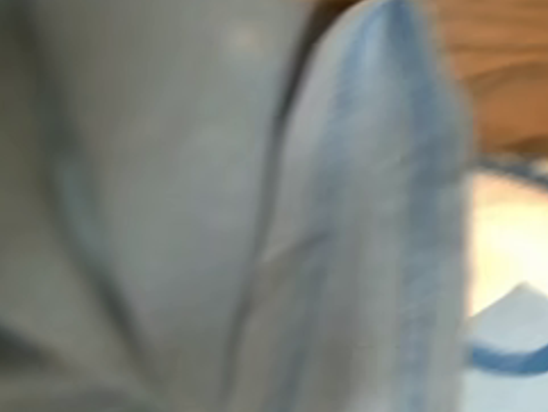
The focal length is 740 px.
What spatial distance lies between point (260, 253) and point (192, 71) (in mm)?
46

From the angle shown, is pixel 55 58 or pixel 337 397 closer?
pixel 55 58

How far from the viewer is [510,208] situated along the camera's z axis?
18.4 centimetres

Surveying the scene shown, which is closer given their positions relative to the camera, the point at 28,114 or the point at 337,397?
the point at 28,114

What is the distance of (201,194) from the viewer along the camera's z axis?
0.178 m

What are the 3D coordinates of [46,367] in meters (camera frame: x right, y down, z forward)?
(-0.056, 0.040, 0.186)

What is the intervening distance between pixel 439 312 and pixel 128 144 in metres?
0.088

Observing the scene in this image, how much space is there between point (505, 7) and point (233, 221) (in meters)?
0.082

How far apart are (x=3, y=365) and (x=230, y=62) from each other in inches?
3.63

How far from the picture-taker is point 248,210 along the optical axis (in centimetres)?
18.0

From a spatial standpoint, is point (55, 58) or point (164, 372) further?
point (164, 372)

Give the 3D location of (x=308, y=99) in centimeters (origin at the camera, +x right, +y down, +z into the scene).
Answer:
(0.8, -2.5, 17.2)

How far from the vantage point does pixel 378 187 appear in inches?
6.99

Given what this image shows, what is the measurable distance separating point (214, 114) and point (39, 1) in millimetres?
44

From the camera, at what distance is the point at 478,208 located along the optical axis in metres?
0.183

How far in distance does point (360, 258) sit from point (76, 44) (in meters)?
0.082

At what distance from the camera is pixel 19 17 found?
16.4 cm

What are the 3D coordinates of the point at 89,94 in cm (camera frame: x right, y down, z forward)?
(-4.1, -2.5, 16.9)

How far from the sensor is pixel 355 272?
0.600 feet

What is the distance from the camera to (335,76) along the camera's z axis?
17.1cm

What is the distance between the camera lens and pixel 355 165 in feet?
0.577
